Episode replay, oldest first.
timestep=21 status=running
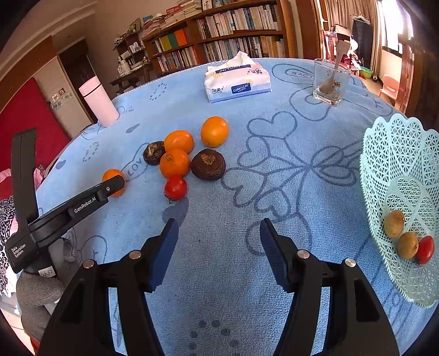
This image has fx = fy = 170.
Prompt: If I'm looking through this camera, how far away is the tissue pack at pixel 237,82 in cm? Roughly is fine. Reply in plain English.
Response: The z-distance from the camera to the tissue pack at pixel 237,82 is 27 cm.

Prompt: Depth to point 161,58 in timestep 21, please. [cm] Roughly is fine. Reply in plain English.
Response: In camera coordinates, point 161,58 in timestep 21 has a depth of 153 cm.

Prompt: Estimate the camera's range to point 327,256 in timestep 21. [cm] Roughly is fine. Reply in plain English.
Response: The estimated depth of point 327,256 in timestep 21 from the camera is 11 cm.

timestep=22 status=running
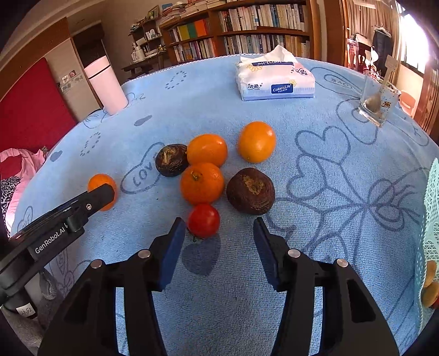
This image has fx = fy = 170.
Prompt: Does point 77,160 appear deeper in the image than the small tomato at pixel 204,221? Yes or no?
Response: yes

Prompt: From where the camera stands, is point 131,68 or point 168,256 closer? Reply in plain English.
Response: Comparing point 131,68 with point 168,256, the nearer to the camera is point 168,256.

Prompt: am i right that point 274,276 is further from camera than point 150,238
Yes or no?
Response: no

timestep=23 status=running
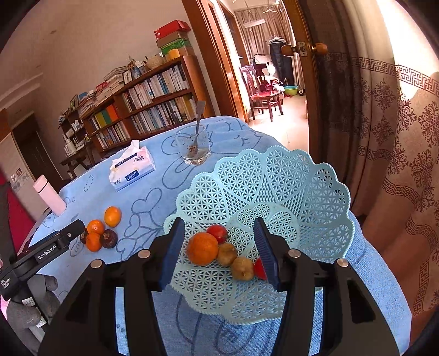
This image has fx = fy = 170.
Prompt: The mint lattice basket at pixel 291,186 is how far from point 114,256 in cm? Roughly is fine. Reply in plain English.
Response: Point 114,256 and the mint lattice basket at pixel 291,186 sit about 31 cm from each other.

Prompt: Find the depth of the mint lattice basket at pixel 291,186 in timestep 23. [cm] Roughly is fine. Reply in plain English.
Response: The range from the camera to the mint lattice basket at pixel 291,186 in timestep 23 is 21 cm.

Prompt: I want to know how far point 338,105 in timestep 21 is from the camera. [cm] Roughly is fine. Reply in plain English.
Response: The camera is separated from point 338,105 in timestep 21 by 22 cm.

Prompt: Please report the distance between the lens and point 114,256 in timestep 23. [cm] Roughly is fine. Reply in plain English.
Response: Point 114,256 in timestep 23 has a depth from the camera of 23 cm.

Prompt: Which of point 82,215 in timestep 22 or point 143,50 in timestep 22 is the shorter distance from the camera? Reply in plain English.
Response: From the camera's viewpoint, the closer of point 82,215 in timestep 22 and point 143,50 in timestep 22 is point 82,215 in timestep 22.

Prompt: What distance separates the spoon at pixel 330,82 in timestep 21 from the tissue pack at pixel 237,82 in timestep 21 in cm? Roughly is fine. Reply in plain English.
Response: The distance separating the spoon at pixel 330,82 in timestep 21 and the tissue pack at pixel 237,82 in timestep 21 is roughly 17 cm.

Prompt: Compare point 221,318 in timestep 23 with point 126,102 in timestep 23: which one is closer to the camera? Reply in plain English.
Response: Between point 221,318 in timestep 23 and point 126,102 in timestep 23, the one that comes first in depth is point 221,318 in timestep 23.

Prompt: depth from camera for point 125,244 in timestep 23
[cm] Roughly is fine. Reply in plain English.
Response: From the lens, point 125,244 in timestep 23 is about 25 cm away.

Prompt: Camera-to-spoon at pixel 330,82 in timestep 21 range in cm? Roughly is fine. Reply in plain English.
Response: From where the picture was taken, the spoon at pixel 330,82 in timestep 21 is about 20 cm away.

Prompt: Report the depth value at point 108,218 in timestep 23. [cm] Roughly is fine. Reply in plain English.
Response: Along the camera's viewing axis, point 108,218 in timestep 23 is 28 cm out.

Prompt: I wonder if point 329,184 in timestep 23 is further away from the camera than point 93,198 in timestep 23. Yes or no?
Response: no

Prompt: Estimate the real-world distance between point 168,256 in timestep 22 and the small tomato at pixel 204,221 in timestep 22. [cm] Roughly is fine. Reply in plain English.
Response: The vector from point 168,256 in timestep 22 to the small tomato at pixel 204,221 in timestep 22 has a length of 5 cm.

